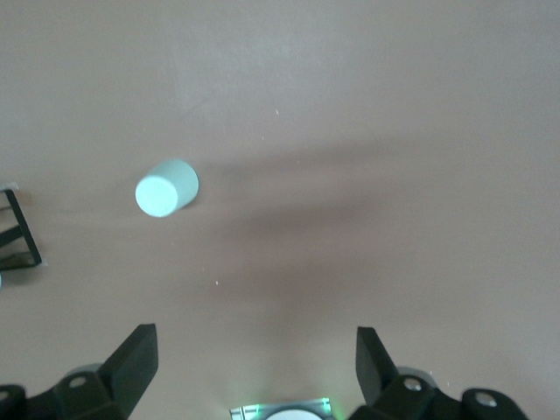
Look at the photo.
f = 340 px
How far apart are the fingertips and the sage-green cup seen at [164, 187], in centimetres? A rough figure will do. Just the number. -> 32
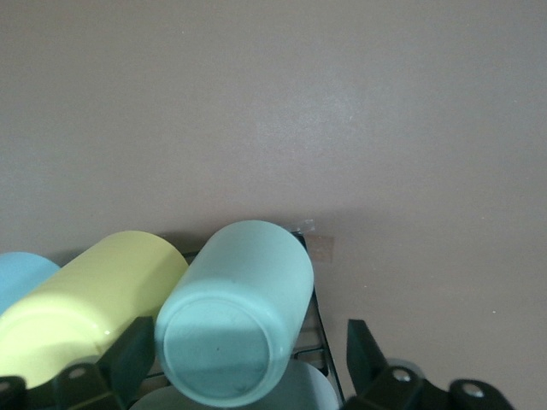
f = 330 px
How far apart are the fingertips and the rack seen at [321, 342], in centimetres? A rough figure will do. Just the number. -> 15
